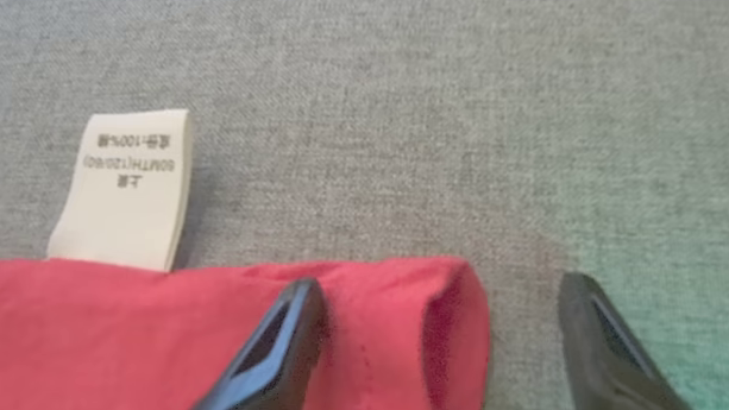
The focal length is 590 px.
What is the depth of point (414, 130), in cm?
12.0
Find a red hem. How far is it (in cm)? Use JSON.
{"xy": [35, 272], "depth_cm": 11.4}
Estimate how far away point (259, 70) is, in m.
0.13
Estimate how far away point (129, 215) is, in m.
0.11
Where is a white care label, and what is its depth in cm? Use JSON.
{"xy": [126, 189], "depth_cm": 11.6}
